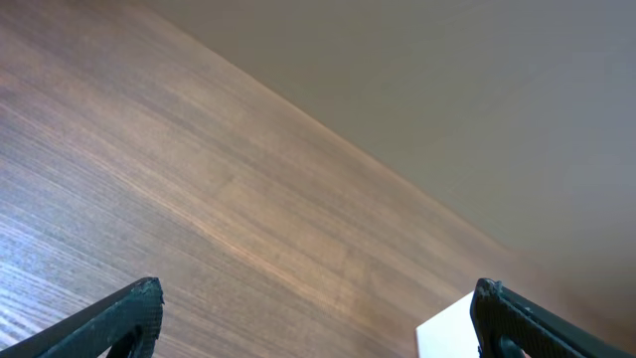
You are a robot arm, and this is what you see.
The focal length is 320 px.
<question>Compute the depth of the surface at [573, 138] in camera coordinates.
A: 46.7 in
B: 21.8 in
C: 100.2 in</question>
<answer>B</answer>
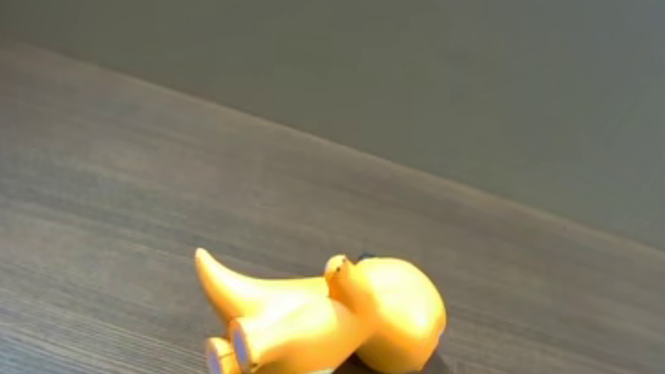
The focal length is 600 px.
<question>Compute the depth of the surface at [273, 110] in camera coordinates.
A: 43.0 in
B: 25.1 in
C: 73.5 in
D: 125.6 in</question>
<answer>B</answer>
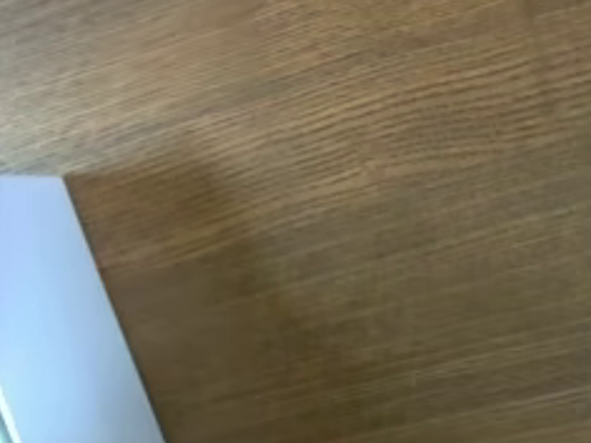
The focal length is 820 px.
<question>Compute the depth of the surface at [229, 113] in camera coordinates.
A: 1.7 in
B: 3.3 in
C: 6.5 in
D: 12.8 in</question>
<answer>D</answer>
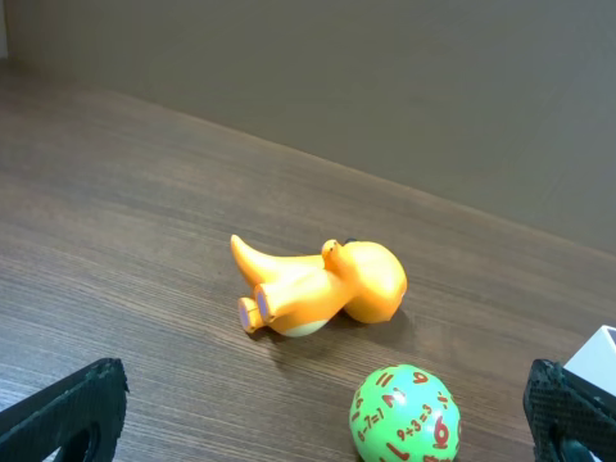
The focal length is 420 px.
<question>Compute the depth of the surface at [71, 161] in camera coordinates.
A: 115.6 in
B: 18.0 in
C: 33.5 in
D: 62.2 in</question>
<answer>B</answer>
